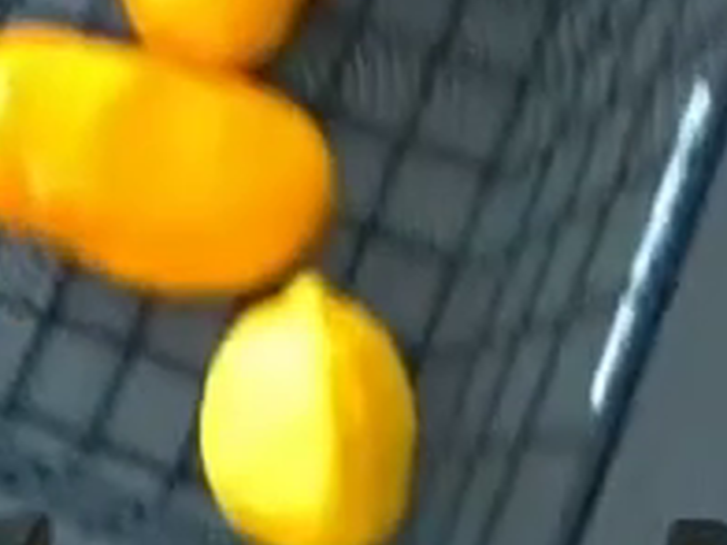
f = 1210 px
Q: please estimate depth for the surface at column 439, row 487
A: 32.5 centimeters
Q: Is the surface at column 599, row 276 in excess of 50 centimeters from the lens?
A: no
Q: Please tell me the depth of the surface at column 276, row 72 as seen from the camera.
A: 35.4 centimeters
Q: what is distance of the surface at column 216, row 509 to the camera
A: 32.0 centimeters
